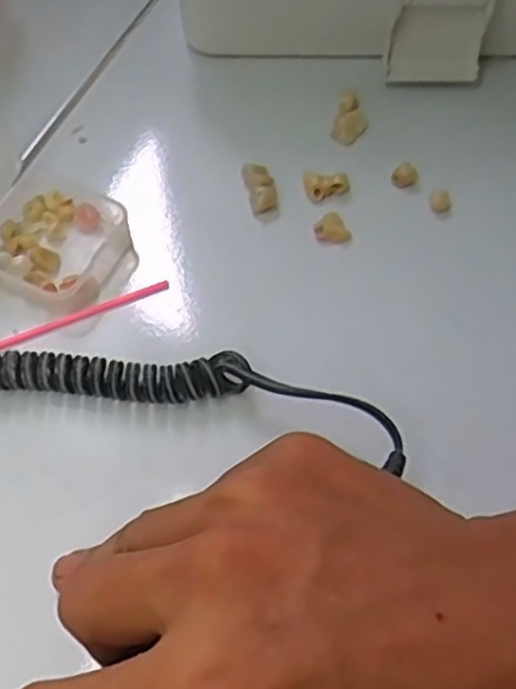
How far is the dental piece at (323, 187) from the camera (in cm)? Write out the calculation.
Edge pixels: (304, 187), (349, 187)
Physical size ≈ 2.1 cm
Size in the image = 349 - 304 = 45 px
Focal length ≈ 720 px
Depth = focal length · physical size / size in the image = 720 · 2.1 / 45 = 33.6 cm
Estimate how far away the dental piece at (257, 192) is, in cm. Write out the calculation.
Edge pixels: (249, 163), (264, 213)
Physical size ≈ 2.4 cm
Size in the image = √((264 - 249)² + (213 - 163)²) = 52 px
Depth = focal length · physical size / size in the image = 720 · 2.4 / 52 = 33.2 cm
